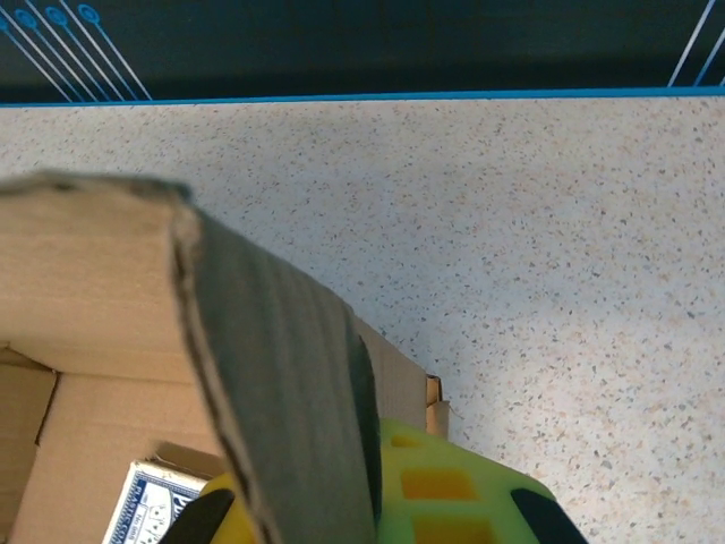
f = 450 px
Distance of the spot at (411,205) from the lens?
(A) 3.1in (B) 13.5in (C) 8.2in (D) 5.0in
B
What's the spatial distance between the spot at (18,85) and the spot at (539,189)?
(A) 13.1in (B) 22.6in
B
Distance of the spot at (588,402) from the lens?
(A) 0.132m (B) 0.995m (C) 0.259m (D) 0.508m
C
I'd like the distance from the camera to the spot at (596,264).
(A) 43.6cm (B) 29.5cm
B
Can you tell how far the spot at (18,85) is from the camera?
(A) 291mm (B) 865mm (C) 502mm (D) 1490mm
C
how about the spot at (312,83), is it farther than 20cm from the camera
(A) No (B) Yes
B
